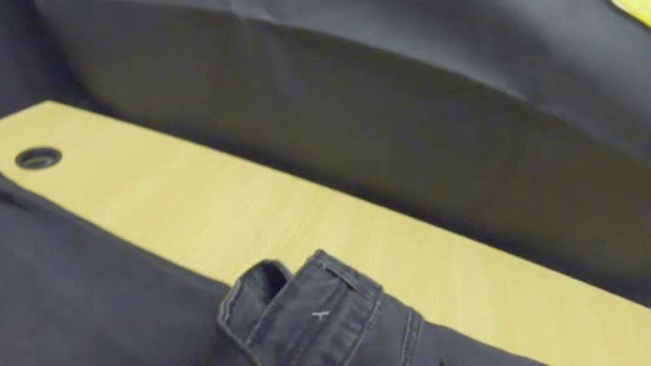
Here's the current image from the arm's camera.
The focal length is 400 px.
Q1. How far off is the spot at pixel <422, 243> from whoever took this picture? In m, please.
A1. 0.452 metres

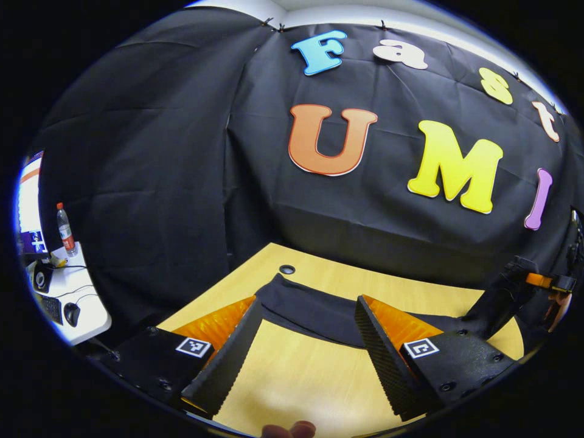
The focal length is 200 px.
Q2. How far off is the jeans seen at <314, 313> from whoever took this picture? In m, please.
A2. 0.422 metres

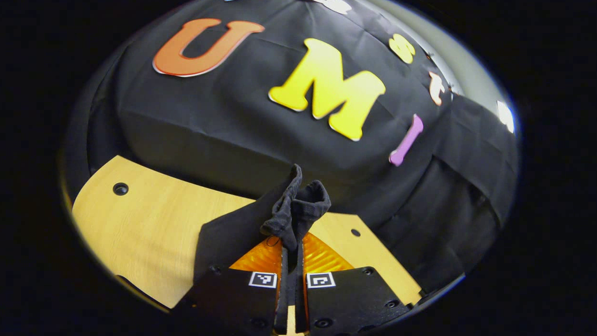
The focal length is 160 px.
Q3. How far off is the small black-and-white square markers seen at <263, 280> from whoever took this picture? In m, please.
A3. 0.058 metres

